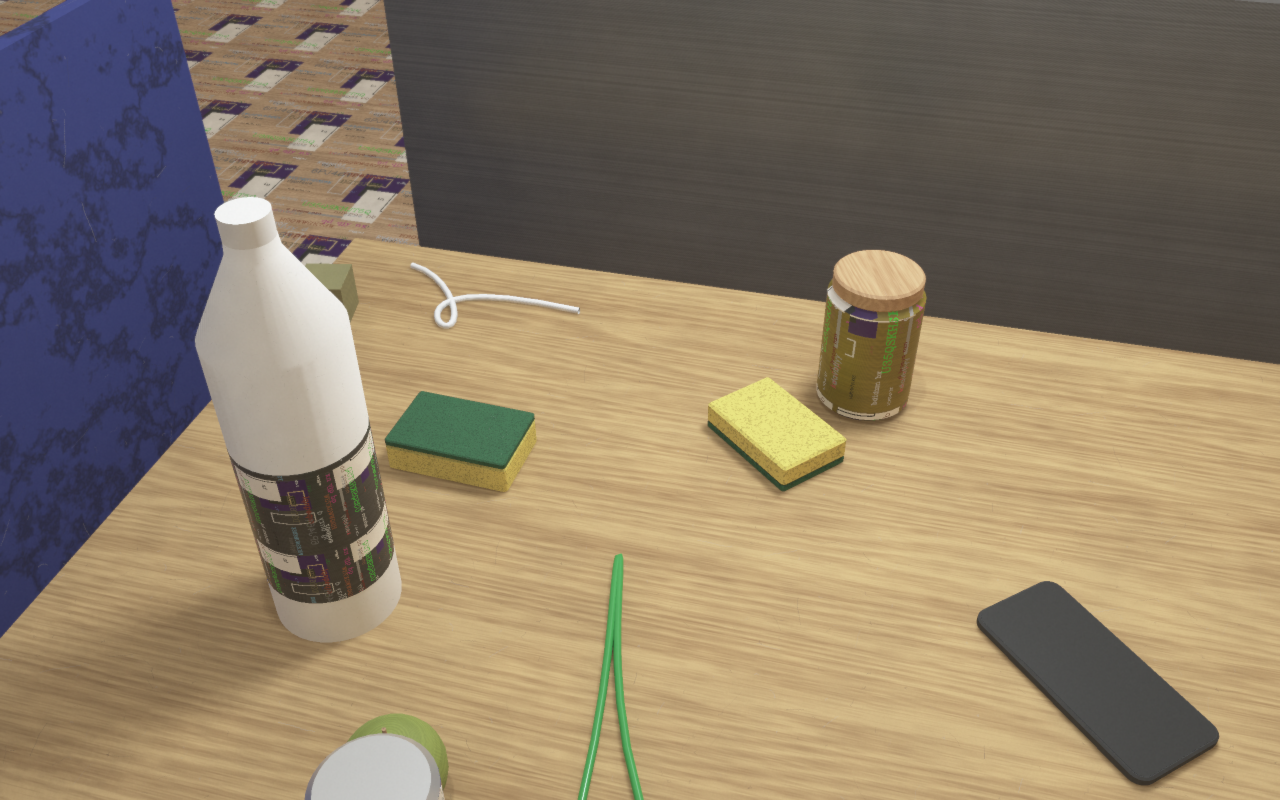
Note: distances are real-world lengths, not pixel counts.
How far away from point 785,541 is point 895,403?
176 millimetres

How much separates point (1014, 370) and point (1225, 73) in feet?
1.10

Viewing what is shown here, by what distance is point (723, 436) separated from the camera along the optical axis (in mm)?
947

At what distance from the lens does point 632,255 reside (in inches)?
52.37

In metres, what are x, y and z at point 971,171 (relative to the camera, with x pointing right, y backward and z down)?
(0.336, -1.162, -0.232)

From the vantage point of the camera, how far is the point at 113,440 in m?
1.12

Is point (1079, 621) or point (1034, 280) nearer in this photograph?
point (1079, 621)

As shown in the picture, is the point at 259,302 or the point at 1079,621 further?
the point at 1079,621

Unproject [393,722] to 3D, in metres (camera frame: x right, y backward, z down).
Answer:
(-0.144, -0.668, 0.188)

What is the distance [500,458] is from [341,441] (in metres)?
0.21

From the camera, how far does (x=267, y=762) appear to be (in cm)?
71.3

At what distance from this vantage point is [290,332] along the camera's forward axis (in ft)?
2.11

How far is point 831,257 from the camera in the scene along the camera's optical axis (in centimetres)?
126.4

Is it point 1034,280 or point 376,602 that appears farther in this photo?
point 1034,280

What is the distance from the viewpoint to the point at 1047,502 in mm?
890

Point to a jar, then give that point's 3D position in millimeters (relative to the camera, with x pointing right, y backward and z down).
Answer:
(871, 334), at (183, -907, -52)

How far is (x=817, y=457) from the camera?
0.90 meters

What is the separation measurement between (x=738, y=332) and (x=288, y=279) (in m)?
0.52
